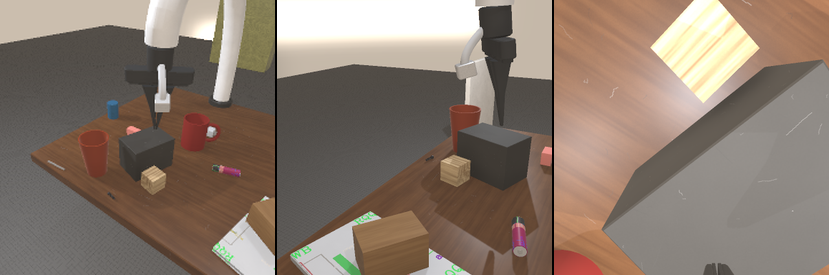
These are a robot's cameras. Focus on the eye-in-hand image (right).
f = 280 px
pre-approach fingertip alignment for the cube at (704, 47): left 2 mm; up 90 mm
TCP approach distance the cube at (704, 47): 56 mm
